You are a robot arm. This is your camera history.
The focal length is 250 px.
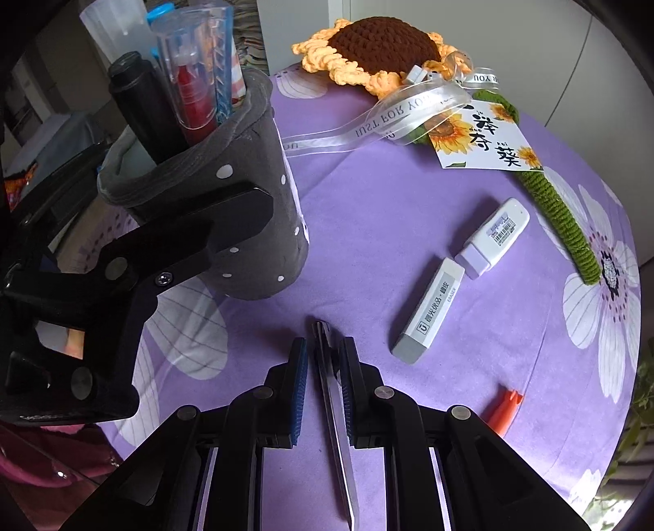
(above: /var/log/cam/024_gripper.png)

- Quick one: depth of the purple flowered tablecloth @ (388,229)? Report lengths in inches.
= 6.1
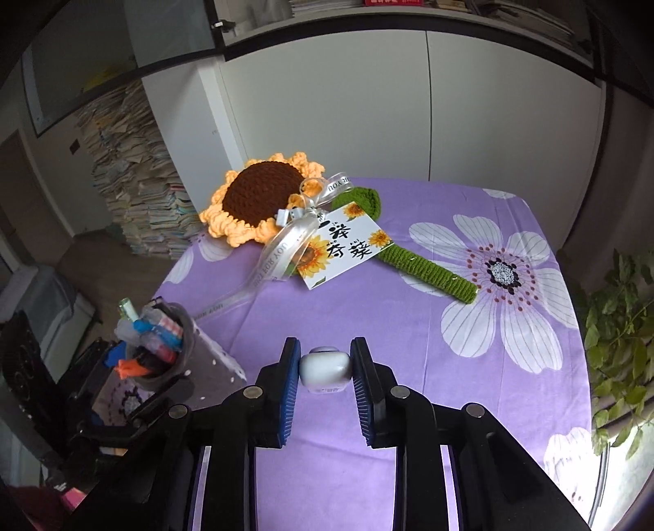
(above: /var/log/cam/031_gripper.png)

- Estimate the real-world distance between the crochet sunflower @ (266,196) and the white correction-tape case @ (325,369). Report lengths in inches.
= 11.2
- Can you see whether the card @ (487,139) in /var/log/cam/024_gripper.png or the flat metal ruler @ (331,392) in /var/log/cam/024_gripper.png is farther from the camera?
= card
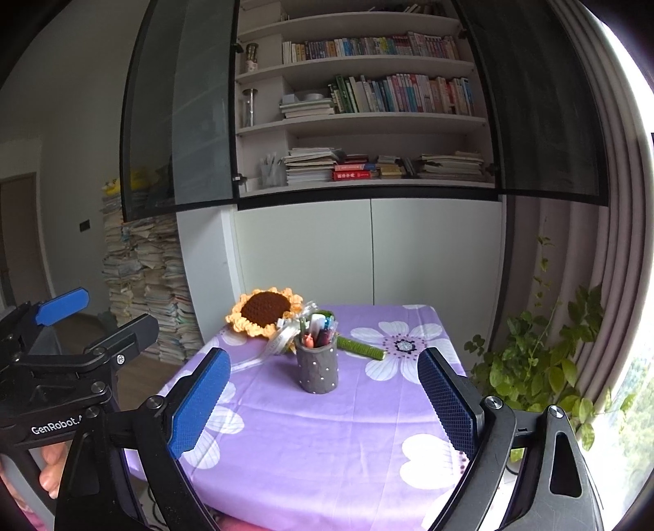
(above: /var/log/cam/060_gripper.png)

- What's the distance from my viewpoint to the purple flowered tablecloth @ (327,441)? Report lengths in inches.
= 12.1
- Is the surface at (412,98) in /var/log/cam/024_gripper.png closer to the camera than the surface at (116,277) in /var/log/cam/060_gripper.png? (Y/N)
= Y
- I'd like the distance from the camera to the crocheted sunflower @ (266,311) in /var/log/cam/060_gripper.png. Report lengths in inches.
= 23.9
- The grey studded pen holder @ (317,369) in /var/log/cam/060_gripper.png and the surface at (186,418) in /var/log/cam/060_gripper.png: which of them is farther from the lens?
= grey studded pen holder @ (317,369) in /var/log/cam/060_gripper.png
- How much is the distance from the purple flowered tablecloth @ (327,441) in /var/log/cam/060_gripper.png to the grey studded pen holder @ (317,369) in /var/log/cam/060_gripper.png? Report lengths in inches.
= 4.8
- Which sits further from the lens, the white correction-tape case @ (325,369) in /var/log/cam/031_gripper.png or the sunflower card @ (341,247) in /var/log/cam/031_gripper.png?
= sunflower card
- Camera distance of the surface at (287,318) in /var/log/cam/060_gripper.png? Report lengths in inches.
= 23.2
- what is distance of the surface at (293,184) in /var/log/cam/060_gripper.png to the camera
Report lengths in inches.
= 36.0
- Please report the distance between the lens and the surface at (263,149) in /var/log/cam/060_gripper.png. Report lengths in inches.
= 35.9
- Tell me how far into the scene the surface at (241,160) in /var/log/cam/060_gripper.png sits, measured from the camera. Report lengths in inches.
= 36.1
